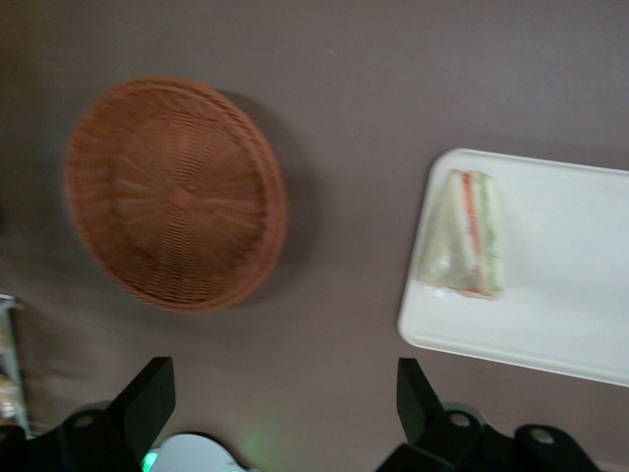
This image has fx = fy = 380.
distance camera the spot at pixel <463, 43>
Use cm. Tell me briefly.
Around 40.8 cm.
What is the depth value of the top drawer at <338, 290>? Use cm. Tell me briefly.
I can't answer that: there isn't a top drawer in the photo.
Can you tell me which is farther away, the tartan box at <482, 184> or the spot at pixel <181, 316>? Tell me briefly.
I'd need a view that shows the tartan box, and this one doesn't.
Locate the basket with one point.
<175, 192>
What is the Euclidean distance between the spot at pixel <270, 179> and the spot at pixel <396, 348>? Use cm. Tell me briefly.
29.4 cm
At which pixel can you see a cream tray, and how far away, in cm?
<560, 296>, 47.0 cm
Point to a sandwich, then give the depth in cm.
<471, 237>, 45.9 cm
